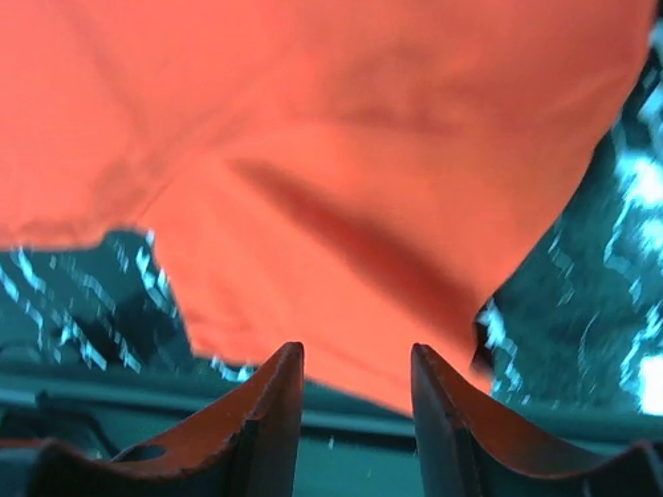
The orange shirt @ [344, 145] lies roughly 8.1 centimeters from the fingertips.
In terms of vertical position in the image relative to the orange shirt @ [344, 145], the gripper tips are further down.
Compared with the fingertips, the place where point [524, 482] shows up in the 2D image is lower.
